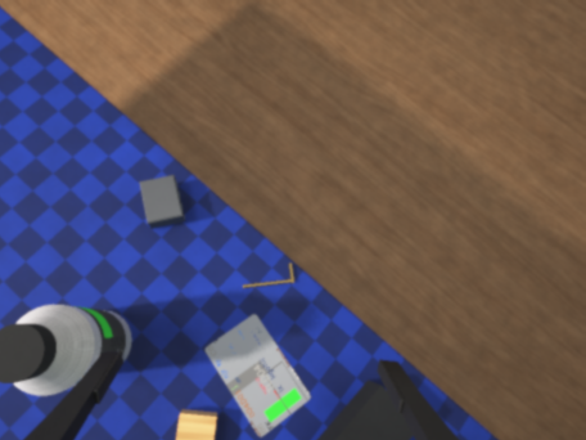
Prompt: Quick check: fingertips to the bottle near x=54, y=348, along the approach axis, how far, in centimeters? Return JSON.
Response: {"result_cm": 4.4}

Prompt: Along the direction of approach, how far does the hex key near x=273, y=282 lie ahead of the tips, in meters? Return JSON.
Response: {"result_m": 0.163}

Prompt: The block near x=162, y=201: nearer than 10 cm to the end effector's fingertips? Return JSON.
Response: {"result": false}

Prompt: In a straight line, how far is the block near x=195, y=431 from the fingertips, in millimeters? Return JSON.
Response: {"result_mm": 165}

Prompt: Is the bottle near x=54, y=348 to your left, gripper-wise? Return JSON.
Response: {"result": true}

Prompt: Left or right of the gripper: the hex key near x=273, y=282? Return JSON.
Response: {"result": "right"}

